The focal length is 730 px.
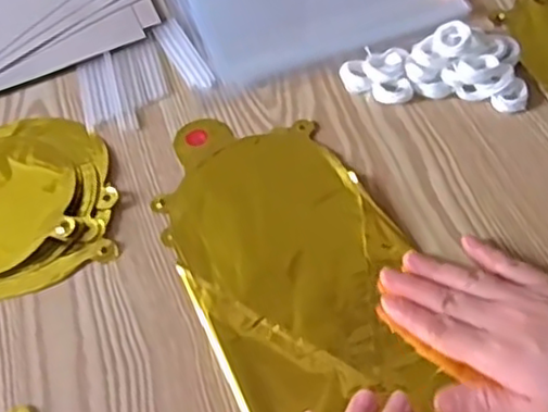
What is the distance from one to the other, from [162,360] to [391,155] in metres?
0.20

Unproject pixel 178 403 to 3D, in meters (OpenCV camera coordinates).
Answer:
(-0.053, 0.108, 0.421)

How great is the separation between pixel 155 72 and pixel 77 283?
17.9 cm

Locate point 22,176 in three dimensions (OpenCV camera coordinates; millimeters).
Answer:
(-175, -22, 512)

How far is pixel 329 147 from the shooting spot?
1.644ft

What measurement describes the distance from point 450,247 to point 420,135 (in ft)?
0.29

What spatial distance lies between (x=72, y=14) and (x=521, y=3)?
1.207 ft

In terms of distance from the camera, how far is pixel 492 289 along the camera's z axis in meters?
0.41

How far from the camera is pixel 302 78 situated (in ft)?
1.77

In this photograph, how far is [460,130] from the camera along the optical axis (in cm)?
49.9

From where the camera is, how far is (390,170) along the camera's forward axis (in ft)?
1.60

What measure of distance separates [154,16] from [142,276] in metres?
0.23

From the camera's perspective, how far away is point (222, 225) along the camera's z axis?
0.47m

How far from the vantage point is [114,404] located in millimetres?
425

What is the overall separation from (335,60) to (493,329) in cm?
24.2

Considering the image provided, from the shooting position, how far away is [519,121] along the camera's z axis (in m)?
0.50

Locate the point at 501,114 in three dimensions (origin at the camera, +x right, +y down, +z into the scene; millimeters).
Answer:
(160, -64, 501)

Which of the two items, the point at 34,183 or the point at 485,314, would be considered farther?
the point at 34,183

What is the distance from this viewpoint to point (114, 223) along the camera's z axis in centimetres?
48.6
